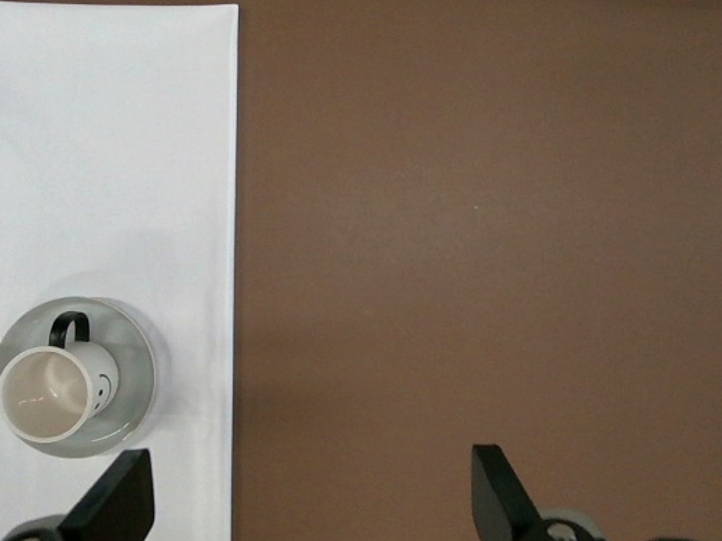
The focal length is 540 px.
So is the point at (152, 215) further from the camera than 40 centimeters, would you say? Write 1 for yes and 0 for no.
1

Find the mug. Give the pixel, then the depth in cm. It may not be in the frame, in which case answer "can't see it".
(51, 393), 56 centimeters

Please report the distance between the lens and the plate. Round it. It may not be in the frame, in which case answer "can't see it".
~62 centimeters

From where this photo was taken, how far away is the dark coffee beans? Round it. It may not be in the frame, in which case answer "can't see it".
can't see it

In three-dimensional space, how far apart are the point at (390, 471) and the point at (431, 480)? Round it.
~5 centimeters

